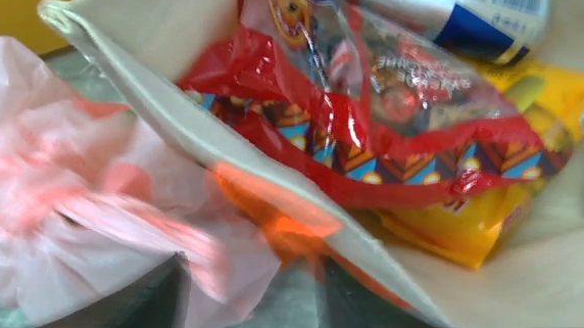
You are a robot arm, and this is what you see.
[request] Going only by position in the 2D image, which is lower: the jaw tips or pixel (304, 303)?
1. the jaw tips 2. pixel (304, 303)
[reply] 2
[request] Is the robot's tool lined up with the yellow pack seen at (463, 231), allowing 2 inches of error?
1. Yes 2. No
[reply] 2
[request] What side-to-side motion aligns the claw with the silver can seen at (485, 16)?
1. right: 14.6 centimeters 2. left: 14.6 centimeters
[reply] 1
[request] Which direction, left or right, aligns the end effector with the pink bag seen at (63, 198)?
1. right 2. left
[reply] 2
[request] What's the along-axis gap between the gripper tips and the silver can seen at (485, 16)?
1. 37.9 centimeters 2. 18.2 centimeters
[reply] 2
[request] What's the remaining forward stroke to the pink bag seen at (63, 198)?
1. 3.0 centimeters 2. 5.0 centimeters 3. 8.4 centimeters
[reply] 2
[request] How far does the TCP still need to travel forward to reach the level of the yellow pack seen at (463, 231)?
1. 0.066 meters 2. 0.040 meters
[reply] 1
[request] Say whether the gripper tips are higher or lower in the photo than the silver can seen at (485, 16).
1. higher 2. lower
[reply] 2
